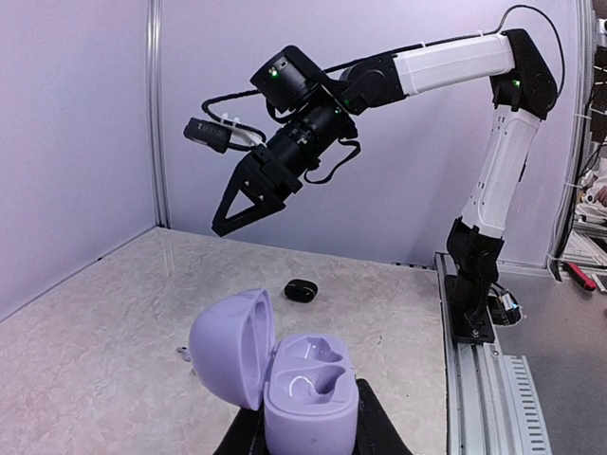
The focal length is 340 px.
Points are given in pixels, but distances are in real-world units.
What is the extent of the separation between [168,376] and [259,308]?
37.2cm

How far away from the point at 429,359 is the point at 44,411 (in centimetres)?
51.2

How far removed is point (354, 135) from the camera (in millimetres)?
395

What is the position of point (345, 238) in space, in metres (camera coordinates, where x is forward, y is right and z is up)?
(0.786, 0.097, -0.024)

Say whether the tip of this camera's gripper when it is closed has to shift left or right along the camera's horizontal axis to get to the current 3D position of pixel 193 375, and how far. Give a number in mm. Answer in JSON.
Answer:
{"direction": "left", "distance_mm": 141}

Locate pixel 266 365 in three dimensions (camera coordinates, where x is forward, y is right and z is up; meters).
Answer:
(0.078, -0.009, -0.034)

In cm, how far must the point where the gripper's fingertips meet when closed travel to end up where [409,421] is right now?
30.5

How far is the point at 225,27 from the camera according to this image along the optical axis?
0.69m

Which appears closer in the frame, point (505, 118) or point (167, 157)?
point (505, 118)

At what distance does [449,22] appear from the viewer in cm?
55.2

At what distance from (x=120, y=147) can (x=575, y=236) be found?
52.87 inches

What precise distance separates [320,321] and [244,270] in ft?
0.69

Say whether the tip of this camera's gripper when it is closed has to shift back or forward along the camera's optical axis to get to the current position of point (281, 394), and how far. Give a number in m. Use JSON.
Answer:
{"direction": "back", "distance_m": 0.030}

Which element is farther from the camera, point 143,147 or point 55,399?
point 143,147

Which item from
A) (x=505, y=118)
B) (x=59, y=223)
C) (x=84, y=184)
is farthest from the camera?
(x=84, y=184)

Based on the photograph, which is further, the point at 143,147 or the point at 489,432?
the point at 143,147

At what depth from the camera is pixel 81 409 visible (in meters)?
0.30

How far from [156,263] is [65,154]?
311 mm

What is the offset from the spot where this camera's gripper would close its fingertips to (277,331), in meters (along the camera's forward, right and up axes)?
(0.383, -0.041, -0.101)

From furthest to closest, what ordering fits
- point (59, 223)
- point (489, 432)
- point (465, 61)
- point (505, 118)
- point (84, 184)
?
point (84, 184), point (59, 223), point (505, 118), point (465, 61), point (489, 432)

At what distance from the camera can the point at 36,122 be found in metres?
0.48

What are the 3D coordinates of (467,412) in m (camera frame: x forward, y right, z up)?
(0.322, 0.192, -0.218)

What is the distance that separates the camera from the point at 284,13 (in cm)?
63.9

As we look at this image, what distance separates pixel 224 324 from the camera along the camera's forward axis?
69 millimetres

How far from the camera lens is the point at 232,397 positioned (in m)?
0.07

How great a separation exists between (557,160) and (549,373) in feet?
1.52

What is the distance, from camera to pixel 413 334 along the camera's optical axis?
0.47 meters
